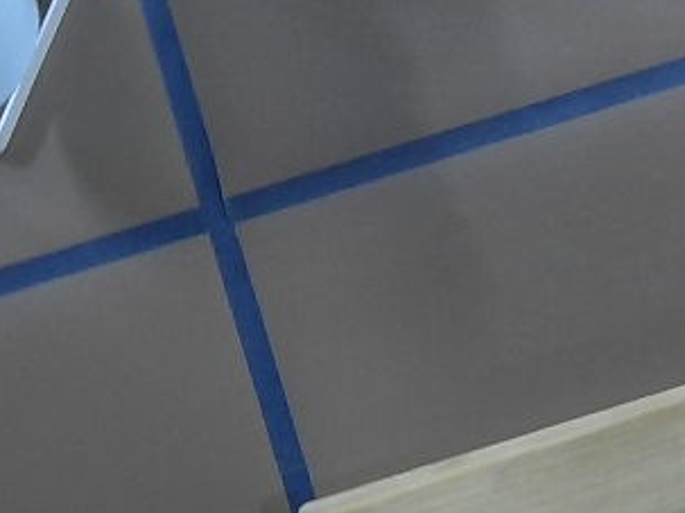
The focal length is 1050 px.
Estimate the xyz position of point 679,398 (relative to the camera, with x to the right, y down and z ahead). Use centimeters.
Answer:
(12.0, 5.0, 38.2)

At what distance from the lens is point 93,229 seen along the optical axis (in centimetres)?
38.6

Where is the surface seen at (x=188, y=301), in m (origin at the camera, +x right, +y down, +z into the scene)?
(-0.056, 0.016, 0.387)

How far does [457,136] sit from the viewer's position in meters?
0.391

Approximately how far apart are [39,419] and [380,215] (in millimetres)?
144

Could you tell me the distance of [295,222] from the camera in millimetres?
389

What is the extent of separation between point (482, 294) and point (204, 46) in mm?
139

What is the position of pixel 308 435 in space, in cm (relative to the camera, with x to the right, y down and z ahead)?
(-1.2, 6.5, 38.9)

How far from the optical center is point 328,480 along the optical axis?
15.31 inches

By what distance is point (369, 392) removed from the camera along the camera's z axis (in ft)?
1.278

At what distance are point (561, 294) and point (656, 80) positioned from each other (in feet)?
0.291

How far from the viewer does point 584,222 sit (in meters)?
0.393

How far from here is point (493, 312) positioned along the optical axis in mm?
391

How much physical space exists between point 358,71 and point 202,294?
0.101 m

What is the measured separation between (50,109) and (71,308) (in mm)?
74

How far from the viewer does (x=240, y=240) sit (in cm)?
38.8

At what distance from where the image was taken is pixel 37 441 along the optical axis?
0.385 m

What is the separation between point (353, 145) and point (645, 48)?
0.381 feet
